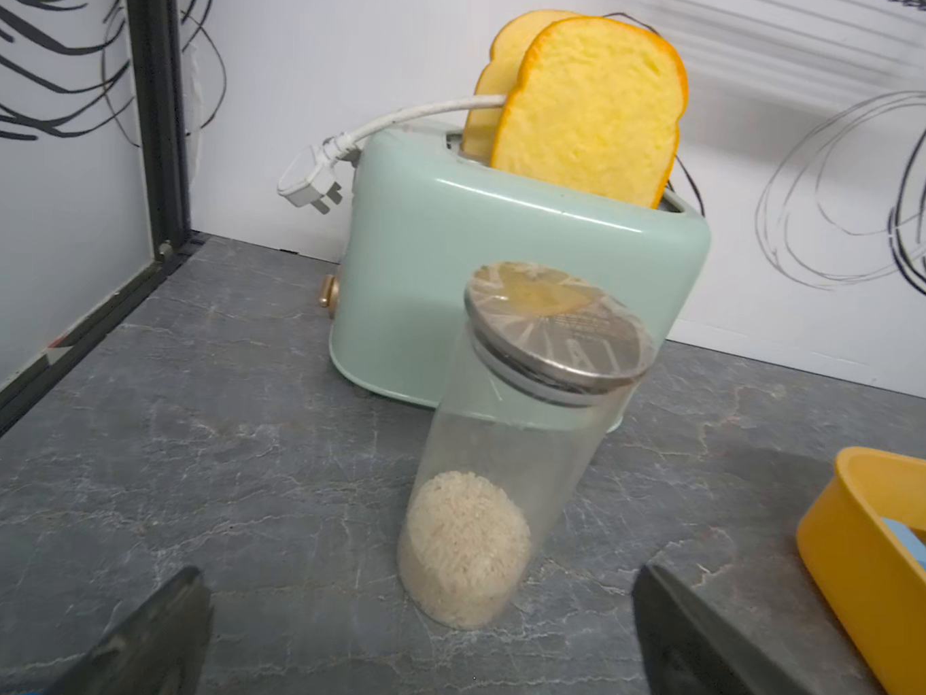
axial distance tip to the rice jar at pixel (484, 470) (cm) ... 6.4
forward distance from the fingertips along the approach axis to the tray at pixel (873, 568) (cm) ... 9.9
sideways offset of the rice jar at pixel (484, 470) from fingertips (cm) ... right: 2.4
